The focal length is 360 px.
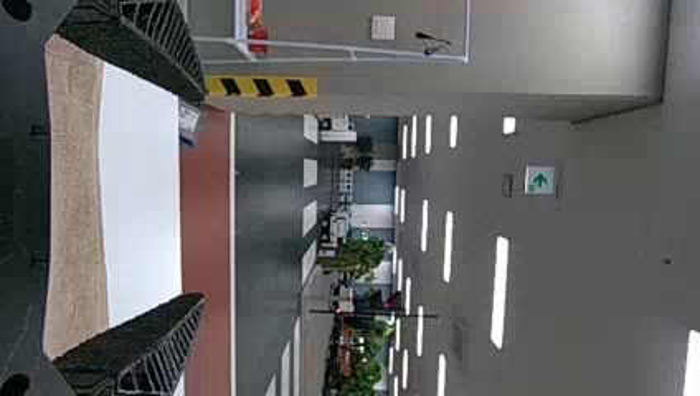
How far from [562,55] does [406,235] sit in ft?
26.46

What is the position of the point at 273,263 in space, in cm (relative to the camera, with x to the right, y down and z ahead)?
(-95.6, 83.0, 444.6)

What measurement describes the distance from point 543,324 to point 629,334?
1.00 metres

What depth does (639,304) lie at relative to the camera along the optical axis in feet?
6.71

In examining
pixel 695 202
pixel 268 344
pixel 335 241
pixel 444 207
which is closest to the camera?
pixel 695 202

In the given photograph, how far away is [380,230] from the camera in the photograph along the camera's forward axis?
11064 millimetres

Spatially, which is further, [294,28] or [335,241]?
[335,241]

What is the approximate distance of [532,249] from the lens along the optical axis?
3.33 m

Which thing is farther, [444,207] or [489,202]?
[444,207]

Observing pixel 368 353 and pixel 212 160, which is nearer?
pixel 212 160

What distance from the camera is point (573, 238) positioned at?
2701 mm

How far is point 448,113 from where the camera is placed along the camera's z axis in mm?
2565

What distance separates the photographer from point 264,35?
183.6 cm

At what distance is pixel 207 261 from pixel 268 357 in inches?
90.33

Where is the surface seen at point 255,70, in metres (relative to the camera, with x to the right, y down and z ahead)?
(-0.528, -0.702, 1.979)

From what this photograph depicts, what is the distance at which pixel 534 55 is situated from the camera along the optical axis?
6.294 ft

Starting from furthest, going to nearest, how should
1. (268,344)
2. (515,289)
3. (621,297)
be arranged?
(268,344), (515,289), (621,297)

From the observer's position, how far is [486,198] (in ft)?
15.06

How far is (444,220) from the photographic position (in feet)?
21.92

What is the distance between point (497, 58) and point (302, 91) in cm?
108.1

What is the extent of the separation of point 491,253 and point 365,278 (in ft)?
16.89

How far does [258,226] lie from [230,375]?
1433mm

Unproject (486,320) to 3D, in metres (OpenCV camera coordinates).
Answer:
(1.695, 1.554, 4.436)
